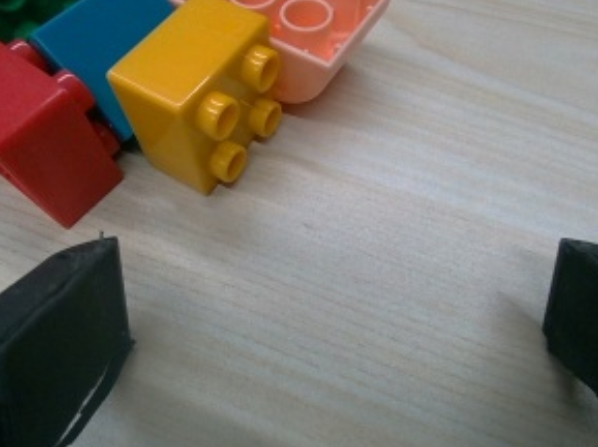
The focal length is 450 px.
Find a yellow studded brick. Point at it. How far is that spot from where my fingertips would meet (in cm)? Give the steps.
Where the fingertips would meet: at (330, 251), depth ≈ 11.2 cm
Yellow studded brick: at (199, 87), depth ≈ 8.8 cm
Forward = object depth - fingertip depth = 8.8 - 11.2 = -2.4 cm
Right of the fingertips ≈ -2.7 cm
Down from the fingertips ≈ -3.3 cm
Straight-line distance = sqrt(forward^2 + right^2 + down^2) = sqrt((-2.4)^2 + (-2.7)^2 + (-3.3)^2) = 4.9 cm
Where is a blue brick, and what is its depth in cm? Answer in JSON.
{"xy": [100, 25], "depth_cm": 10.2}
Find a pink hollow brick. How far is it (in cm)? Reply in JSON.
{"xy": [303, 25], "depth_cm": 11.5}
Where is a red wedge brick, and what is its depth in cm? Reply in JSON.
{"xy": [13, 123], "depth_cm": 8.5}
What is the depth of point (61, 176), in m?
0.10
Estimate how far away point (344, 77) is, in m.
0.13
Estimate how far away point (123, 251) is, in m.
0.11
